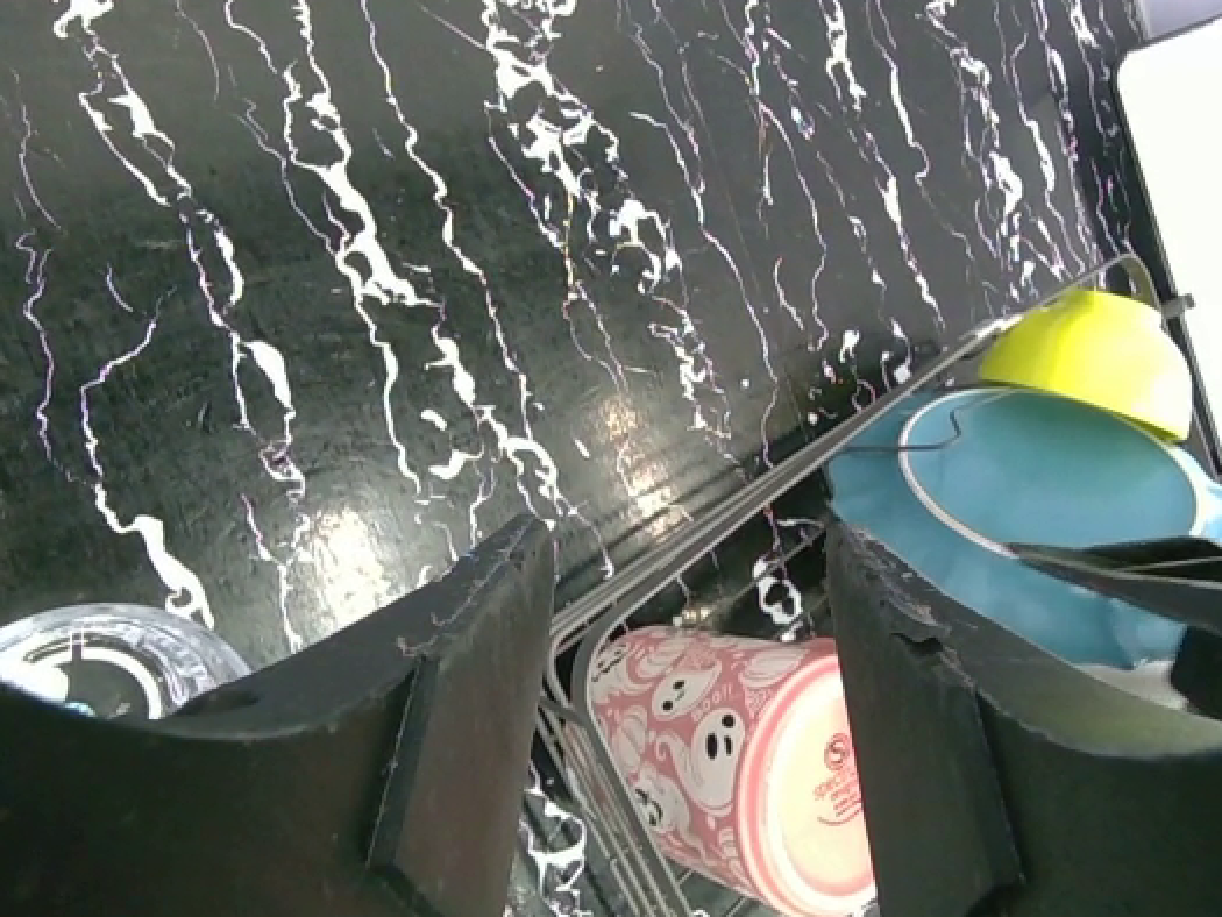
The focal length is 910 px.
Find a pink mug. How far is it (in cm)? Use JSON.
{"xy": [727, 727], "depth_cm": 29.7}
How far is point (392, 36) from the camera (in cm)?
38.1
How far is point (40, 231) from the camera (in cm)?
30.2
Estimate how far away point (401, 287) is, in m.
0.37
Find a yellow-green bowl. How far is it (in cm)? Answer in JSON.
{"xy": [1099, 347], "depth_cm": 45.3}
